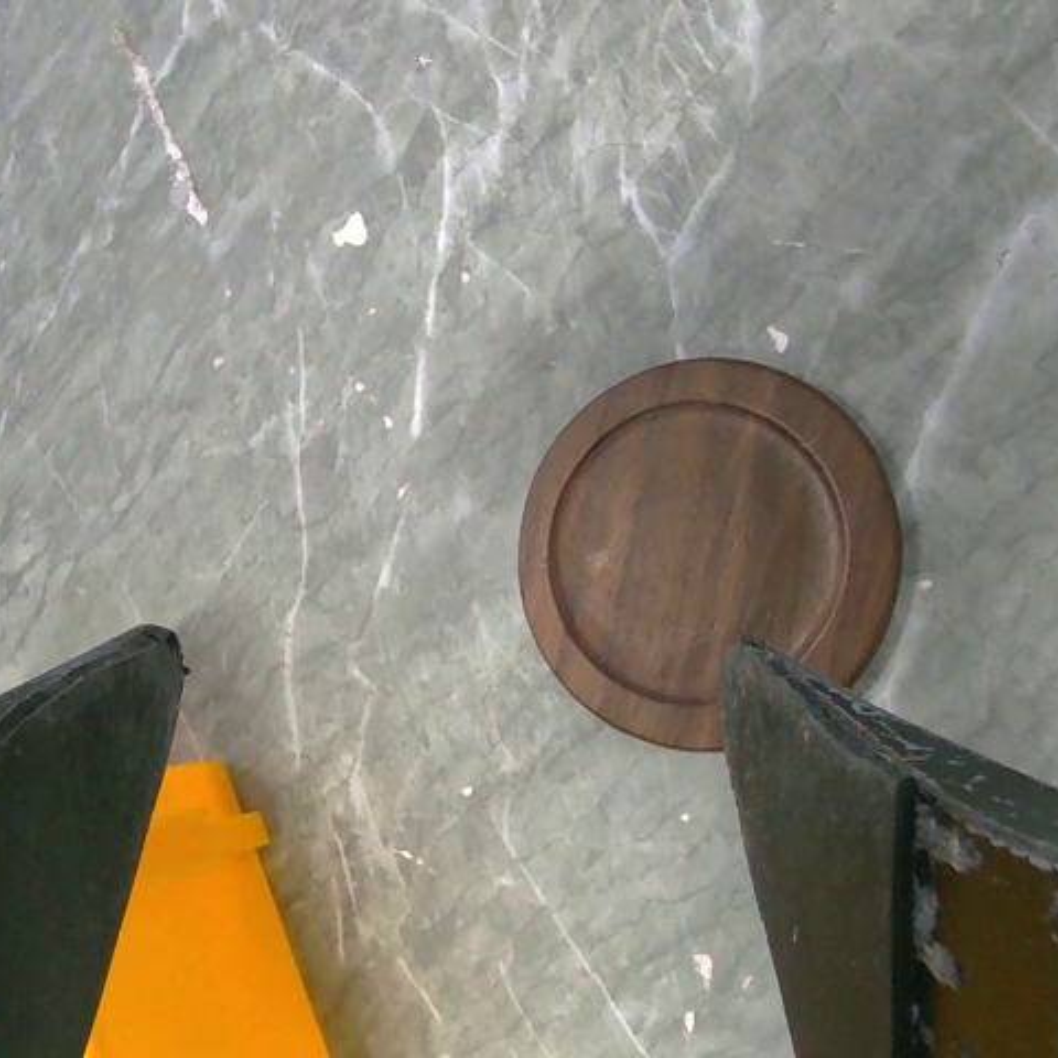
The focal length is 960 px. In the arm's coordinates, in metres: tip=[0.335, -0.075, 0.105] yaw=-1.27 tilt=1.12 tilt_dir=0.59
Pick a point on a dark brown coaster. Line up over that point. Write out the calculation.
Dark brown coaster: pixel (713, 552)
Going straight down, the gripper lands at: (646, 659)
Gap right in the picture ≈ 0.017 m
Gap up in the picture ≈ 0.024 m
Picture right, in the arm's axes = (cos(yaw), sin(yaw)) = (cos(-1.27), sin(-1.27)) = (0.296, -0.955)
Picture up, in the arm's axes = (-sin(yaw), cos(yaw)) = (0.955, 0.296)
Move = gap right × picture right + gap up × picture up = 0.017 × (0.296, -0.955) + 0.024 × (0.955, 0.296) = (0.028, -0.009) m
Target = tip + move = (0.335, -0.075) + (0.028, -0.009) = (0.363, -0.084) m
Distance to move = √(0.028² + (-0.009)²) = 0.029 m
Already lined up (within 0.02 m)? 0.029 ≥ 0.02, so no
